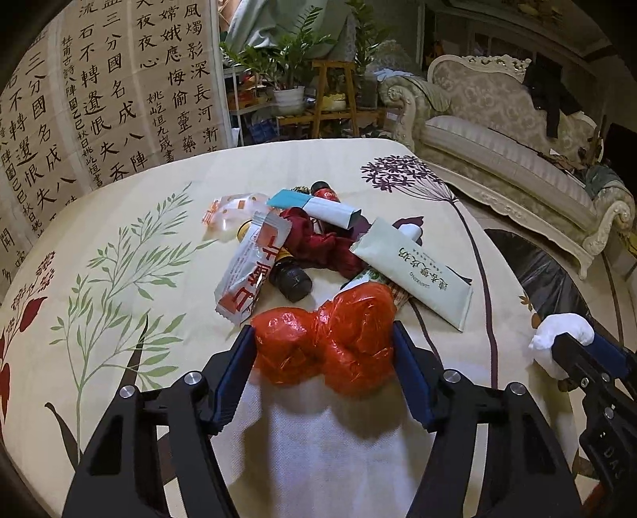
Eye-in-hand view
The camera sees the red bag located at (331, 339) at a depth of 10.5 centimeters.
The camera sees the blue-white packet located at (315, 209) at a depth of 17.9 centimeters.
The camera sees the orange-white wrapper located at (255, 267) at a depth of 14.3 centimeters.
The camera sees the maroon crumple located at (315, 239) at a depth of 16.5 centimeters.
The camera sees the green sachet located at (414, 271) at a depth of 14.1 centimeters.
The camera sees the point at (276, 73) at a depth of 90.2 centimeters.
